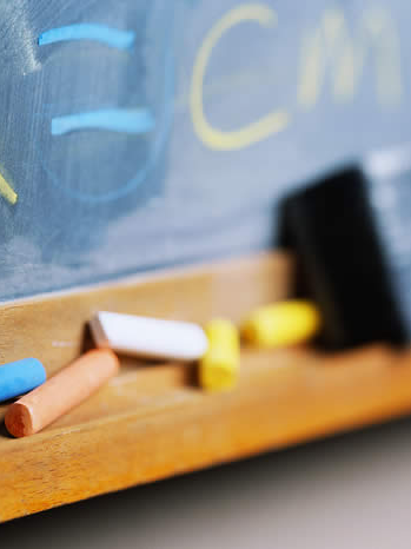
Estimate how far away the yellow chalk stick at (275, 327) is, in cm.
73.7
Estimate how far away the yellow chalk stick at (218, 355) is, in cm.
69.7
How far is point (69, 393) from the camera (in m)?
0.644
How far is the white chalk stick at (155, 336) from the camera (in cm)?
67.9
